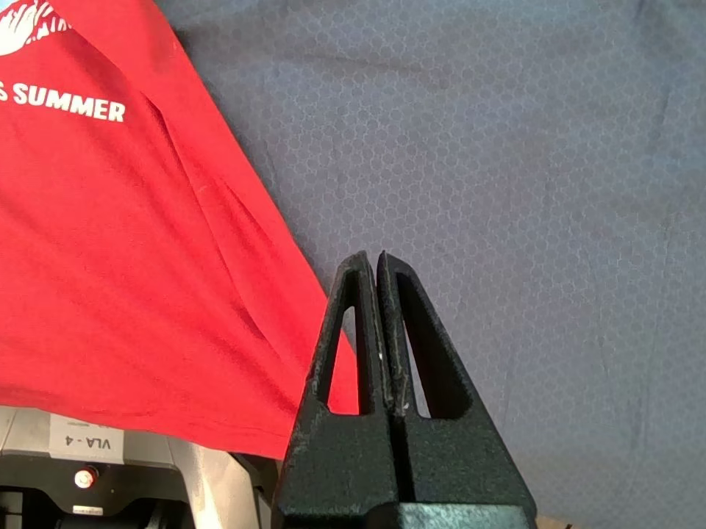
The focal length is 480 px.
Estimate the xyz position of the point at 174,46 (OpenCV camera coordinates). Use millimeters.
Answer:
(-102, -124, 264)

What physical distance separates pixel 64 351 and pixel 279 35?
234mm

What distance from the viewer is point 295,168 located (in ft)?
0.93

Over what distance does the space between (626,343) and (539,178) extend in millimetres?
115

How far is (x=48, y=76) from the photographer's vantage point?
26.8cm

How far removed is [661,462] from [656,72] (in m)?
0.24

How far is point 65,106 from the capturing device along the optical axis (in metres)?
0.27

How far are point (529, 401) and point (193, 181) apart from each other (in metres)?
0.24

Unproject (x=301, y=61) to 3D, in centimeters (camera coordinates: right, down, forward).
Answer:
(-3.2, -12.1, 28.1)

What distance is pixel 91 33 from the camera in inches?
10.40

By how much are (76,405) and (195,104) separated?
207 millimetres

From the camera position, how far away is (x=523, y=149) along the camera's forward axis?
287 mm

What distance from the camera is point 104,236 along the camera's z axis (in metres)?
0.28

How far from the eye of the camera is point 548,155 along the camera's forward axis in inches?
11.30

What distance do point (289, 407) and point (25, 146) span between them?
0.22m

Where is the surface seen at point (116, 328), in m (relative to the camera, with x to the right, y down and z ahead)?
(-0.145, 0.039, 0.282)

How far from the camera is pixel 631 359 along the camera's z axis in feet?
0.97

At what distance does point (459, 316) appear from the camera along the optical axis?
11.56 inches
